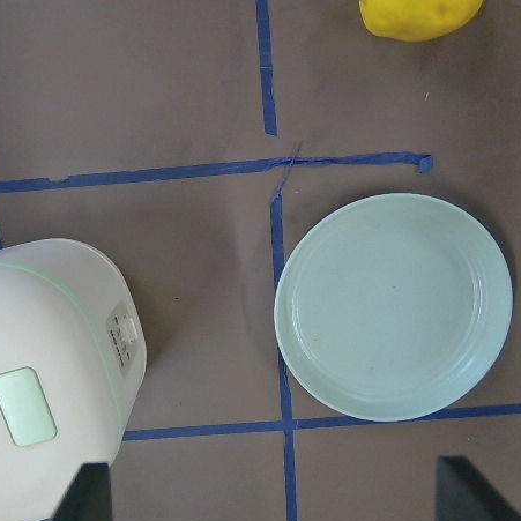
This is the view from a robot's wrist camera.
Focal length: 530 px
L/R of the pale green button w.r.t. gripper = Left.
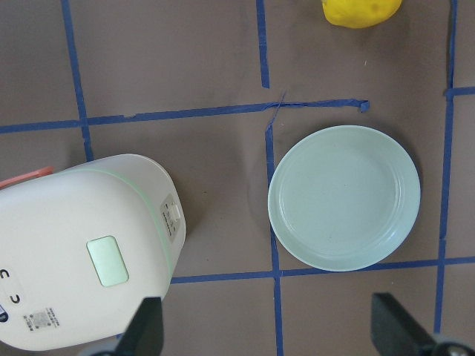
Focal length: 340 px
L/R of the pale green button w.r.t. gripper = Left.
